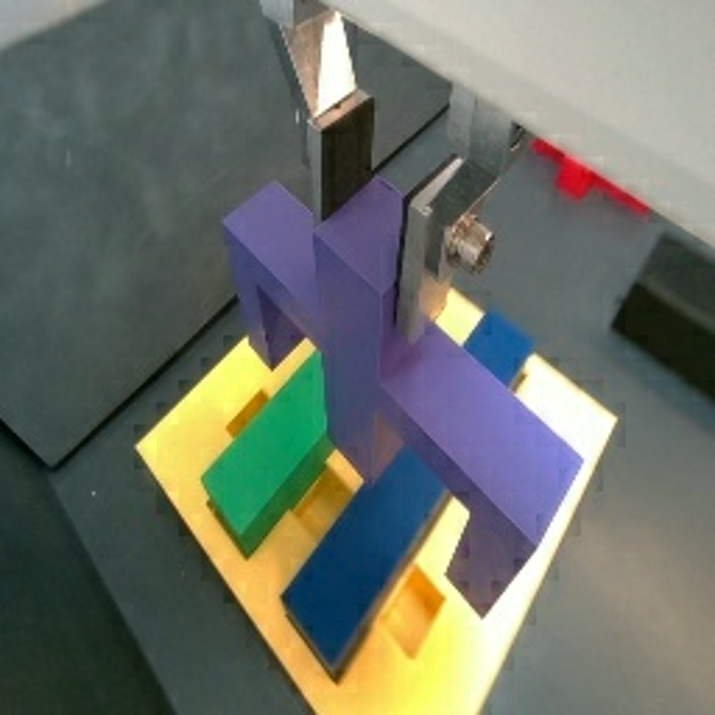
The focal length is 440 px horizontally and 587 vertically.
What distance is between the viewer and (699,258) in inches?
15.62

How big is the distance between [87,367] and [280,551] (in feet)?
0.667

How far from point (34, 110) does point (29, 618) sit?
0.876 feet

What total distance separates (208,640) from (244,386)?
0.416ft

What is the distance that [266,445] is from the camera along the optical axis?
25.6 centimetres

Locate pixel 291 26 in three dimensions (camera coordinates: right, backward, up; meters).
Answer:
(-0.015, -0.111, 0.064)

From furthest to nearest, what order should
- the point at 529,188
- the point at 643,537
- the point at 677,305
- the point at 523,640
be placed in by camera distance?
the point at 529,188 > the point at 677,305 > the point at 643,537 > the point at 523,640

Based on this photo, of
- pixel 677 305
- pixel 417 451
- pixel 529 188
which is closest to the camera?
pixel 417 451

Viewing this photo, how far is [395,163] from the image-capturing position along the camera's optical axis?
0.515 m

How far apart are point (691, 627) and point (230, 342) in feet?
1.240

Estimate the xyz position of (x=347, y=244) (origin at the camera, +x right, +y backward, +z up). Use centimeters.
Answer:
(0.0, -14.2, 2.8)

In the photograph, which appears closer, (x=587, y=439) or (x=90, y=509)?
(x=587, y=439)

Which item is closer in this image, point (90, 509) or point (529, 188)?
point (90, 509)

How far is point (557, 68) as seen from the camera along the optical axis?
61 millimetres

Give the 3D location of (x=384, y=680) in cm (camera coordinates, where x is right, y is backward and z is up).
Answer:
(1.8, -22.4, -12.4)

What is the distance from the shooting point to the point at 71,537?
303 millimetres

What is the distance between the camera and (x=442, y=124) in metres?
0.553

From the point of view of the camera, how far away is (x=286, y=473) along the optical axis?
9.77 inches

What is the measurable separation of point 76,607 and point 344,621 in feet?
0.556

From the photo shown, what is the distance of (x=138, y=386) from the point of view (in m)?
0.362

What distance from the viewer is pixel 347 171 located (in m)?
0.144
